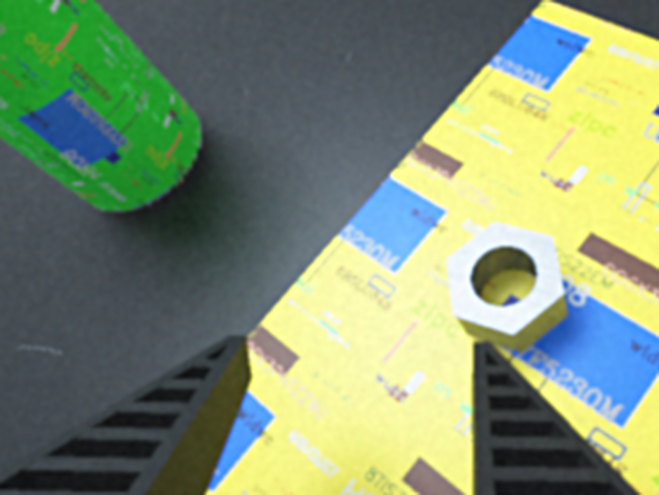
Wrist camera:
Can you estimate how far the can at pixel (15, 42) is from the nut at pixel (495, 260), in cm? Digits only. 18.2
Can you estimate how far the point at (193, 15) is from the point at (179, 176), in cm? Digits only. 11.8
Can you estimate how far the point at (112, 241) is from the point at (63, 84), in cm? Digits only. 8.2
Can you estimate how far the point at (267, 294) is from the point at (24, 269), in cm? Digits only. 13.1
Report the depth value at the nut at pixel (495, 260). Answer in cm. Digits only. 19.5
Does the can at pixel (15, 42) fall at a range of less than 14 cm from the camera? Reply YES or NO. NO
